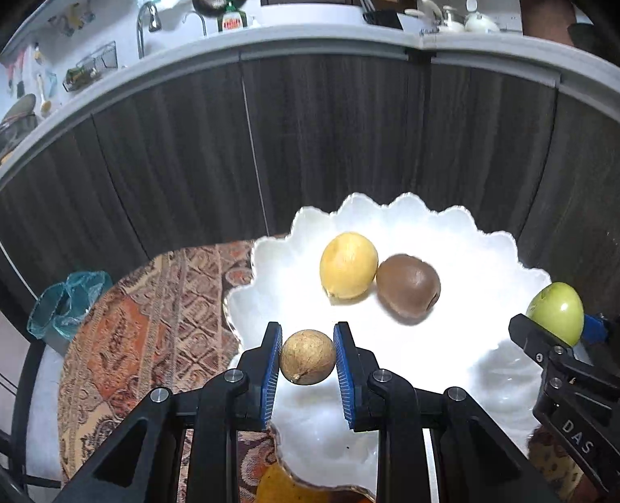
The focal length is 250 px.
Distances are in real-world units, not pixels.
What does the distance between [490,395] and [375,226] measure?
20.9 cm

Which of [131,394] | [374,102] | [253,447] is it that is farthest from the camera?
[374,102]

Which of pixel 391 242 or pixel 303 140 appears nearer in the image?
pixel 391 242

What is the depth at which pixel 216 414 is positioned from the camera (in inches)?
2.11

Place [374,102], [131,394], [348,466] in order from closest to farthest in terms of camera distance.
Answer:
[348,466] < [131,394] < [374,102]

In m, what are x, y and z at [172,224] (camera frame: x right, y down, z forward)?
(-0.386, -0.080, 0.623)

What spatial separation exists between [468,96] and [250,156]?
511mm

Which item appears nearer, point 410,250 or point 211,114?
point 410,250

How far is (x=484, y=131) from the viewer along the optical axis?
0.352 metres

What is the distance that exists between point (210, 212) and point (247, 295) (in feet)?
1.698

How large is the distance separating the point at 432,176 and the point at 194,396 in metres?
0.670

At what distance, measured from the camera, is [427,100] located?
0.496m

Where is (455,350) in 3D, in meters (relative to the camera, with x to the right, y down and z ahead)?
(0.131, 0.086, 0.183)

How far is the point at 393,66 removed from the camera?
0.456m

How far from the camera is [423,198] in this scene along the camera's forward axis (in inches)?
25.13

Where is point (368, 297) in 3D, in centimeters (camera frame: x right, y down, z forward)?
(5.7, 4.4, 23.5)

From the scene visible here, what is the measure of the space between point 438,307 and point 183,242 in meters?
0.677

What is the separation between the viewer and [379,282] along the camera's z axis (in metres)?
0.209

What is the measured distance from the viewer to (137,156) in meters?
0.480

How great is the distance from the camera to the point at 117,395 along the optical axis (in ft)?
0.511

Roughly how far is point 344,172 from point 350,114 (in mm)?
159

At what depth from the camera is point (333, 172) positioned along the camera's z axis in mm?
624

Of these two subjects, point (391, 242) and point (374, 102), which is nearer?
point (391, 242)
